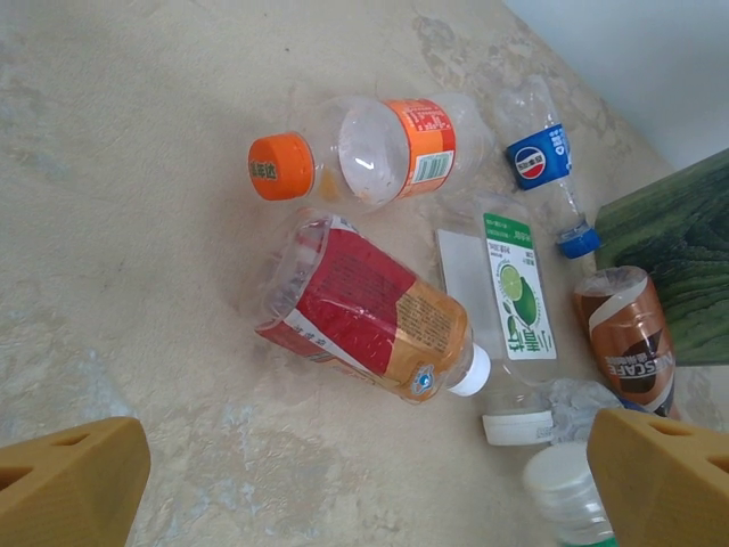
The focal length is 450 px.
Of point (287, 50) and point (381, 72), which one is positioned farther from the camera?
point (381, 72)

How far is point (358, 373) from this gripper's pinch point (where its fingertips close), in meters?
0.11

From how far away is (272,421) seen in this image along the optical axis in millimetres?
209

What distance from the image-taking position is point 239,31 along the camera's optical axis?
10.38 inches

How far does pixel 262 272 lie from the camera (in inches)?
7.93

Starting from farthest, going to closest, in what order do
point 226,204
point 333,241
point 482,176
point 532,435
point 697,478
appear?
point 482,176, point 532,435, point 226,204, point 333,241, point 697,478

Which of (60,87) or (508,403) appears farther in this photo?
(508,403)

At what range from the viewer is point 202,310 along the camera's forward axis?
20.4cm

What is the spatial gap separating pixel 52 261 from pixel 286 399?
11.6 centimetres

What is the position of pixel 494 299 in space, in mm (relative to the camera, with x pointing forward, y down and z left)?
(265, 17, -81)

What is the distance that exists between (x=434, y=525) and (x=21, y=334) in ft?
0.72

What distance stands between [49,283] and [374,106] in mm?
167

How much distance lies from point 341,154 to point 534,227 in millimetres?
242

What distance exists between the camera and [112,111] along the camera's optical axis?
20.6 centimetres

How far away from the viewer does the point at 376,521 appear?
8.84 inches

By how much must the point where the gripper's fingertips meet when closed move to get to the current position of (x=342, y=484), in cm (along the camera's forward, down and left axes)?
(12.6, 7.2, 1.0)

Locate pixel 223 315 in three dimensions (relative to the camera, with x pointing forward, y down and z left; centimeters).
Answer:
(20.9, 2.1, 6.4)

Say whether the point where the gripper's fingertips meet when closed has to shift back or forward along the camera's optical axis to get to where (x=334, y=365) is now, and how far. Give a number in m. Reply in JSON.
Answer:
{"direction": "forward", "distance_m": 0.110}

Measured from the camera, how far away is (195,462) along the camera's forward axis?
0.606 feet

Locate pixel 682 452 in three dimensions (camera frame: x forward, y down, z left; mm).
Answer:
(69, 29, -51)

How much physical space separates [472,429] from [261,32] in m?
0.28

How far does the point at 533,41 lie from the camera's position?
509mm

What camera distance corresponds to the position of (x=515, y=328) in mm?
267

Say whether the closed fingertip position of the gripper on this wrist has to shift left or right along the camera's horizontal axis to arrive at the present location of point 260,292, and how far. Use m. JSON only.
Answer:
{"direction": "left", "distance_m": 0.043}

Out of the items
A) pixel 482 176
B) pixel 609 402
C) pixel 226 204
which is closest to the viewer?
pixel 226 204

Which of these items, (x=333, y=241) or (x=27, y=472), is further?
(x=333, y=241)

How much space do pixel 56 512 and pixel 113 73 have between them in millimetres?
206
